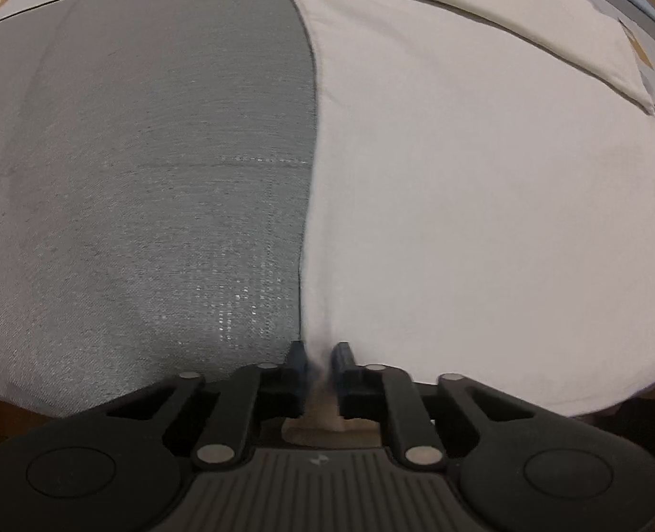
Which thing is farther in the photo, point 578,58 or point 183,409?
point 578,58

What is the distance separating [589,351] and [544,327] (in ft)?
0.168

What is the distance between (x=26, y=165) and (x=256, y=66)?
0.547 ft

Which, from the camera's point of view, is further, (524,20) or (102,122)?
(524,20)

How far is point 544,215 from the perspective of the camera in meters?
0.207

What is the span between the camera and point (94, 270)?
0.522 ft

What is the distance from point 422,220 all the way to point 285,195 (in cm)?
7.6

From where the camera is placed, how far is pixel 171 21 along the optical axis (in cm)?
20.0

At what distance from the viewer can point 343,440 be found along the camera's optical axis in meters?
0.155

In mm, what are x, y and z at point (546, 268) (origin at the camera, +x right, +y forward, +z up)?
(142, 198, -2)

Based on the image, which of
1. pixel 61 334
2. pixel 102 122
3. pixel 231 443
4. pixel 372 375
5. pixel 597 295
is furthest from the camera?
pixel 597 295

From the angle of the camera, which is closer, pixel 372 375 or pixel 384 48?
pixel 372 375

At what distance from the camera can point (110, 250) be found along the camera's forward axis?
0.534ft

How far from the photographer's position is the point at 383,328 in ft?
0.564

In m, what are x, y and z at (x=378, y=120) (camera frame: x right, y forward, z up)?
(0.031, 0.201, 0.088)

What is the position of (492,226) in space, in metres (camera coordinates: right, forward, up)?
(0.099, 0.196, 0.024)

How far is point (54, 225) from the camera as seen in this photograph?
0.521ft

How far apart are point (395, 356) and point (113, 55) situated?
270 millimetres

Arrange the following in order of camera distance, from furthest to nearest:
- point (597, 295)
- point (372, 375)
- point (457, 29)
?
point (457, 29) > point (597, 295) > point (372, 375)

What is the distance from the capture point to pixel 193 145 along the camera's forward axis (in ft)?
0.597

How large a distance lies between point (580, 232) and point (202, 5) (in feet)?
1.091

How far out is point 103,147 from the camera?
0.566 ft

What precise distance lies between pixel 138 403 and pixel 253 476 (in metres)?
0.041
